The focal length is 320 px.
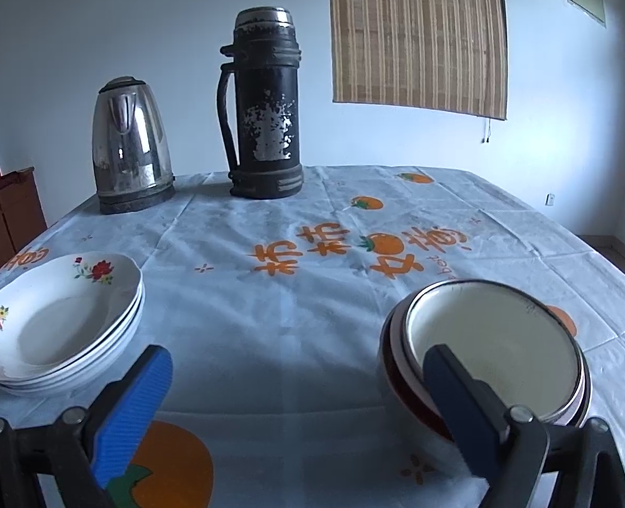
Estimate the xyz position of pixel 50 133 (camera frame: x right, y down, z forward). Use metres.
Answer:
(-1.778, -0.841, 1.516)

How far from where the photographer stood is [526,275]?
31.8cm

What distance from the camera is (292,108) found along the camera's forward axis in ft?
1.60

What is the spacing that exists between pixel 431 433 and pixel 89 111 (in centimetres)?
223.5

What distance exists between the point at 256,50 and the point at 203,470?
52.1 centimetres

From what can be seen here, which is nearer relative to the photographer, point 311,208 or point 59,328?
point 59,328

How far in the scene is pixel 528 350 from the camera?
0.15 m

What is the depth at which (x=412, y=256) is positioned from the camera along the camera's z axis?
35.9 cm

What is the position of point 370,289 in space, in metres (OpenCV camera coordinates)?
(0.056, 0.033, 0.300)

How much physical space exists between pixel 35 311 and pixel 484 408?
1.136 ft

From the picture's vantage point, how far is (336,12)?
4.670ft

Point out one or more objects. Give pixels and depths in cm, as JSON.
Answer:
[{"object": "tall black thermos", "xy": [264, 106], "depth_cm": 46.3}, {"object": "steel kettle", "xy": [131, 147], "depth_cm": 47.5}]

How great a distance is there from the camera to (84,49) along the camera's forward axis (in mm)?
1298

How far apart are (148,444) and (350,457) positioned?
4.70 inches

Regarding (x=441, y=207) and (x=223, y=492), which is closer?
(x=223, y=492)

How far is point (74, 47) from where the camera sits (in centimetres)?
127.3

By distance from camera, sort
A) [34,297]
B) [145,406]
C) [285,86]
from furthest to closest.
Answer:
[285,86]
[34,297]
[145,406]

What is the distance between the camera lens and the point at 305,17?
140.8cm
